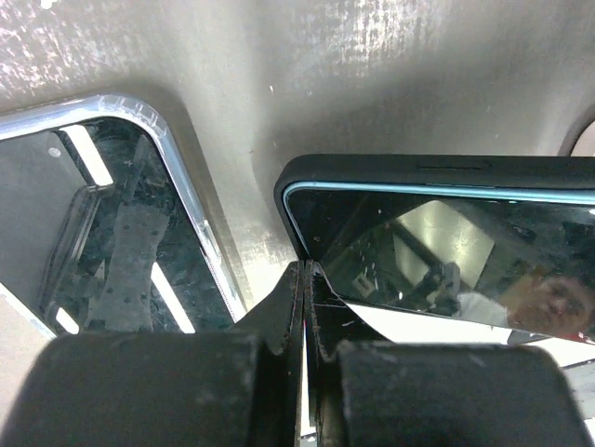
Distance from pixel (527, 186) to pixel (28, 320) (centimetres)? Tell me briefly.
Around 18.7 cm.
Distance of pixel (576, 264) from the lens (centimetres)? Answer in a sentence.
It's roughly 10.2 cm from the lens.
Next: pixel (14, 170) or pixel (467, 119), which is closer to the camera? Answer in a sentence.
Pixel (14, 170) is nearer.
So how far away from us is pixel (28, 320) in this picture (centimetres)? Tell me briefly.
14.9 cm from the camera.
